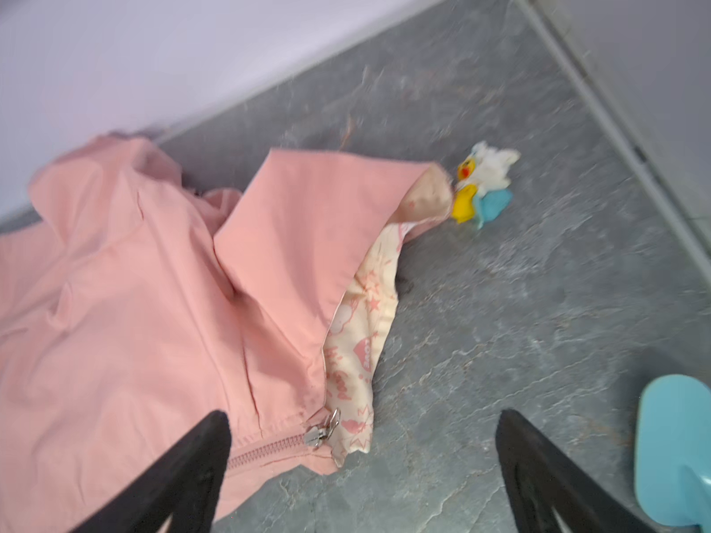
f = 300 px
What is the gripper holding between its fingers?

Nothing

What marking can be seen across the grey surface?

Thin, pale marble-like veins

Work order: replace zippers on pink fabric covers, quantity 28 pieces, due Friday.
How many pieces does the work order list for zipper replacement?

28 pieces

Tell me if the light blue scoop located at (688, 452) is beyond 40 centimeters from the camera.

no

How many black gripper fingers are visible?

Two

